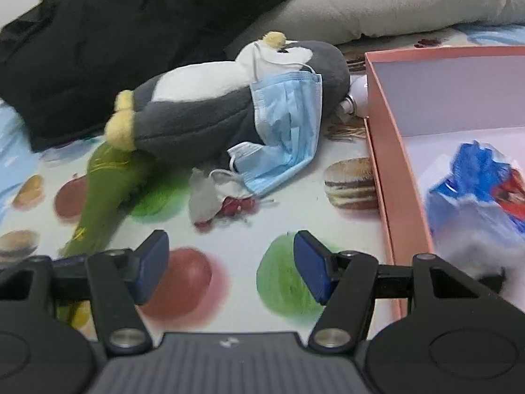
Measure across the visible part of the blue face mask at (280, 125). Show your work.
Real span ≈ 15.0 cm
Edges: (256, 194), (299, 71)
Span in the image = √((299 − 256)² + (194 − 71)²) = 130 px
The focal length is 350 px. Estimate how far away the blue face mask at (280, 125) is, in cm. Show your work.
Depth = focal length × real span ÷ span in the image = 350 × 15.0 ÷ 130 = 40.4 cm
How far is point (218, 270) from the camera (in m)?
0.319
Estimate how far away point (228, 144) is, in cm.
41.5
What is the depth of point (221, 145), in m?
0.413
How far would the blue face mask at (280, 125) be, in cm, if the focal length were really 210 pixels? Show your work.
Depth = focal length × real span ÷ span in the image = 210 × 15.0 ÷ 130 = 24.2 cm
